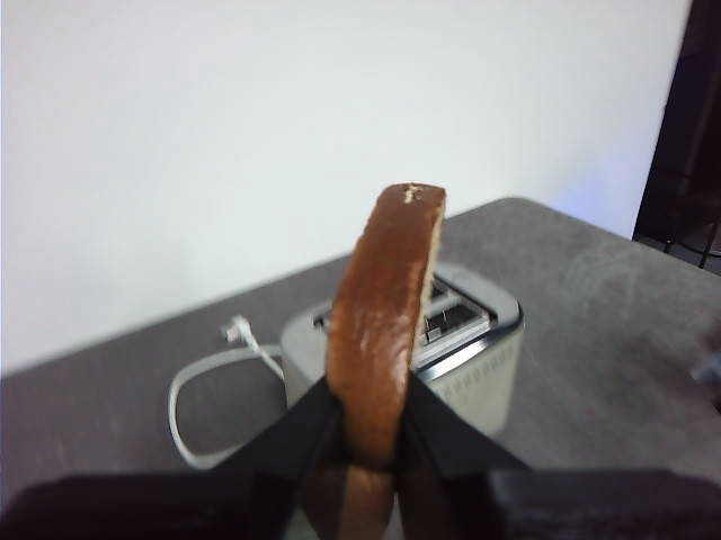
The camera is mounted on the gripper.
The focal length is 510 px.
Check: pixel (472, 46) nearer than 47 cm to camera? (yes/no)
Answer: No
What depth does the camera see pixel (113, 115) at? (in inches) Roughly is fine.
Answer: 27 in
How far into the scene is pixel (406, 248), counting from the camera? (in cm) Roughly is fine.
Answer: 11 cm
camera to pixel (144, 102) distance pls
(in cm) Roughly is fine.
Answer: 70 cm
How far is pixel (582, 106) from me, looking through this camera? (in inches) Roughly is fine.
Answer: 52 in
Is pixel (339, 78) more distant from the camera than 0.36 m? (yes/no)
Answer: Yes
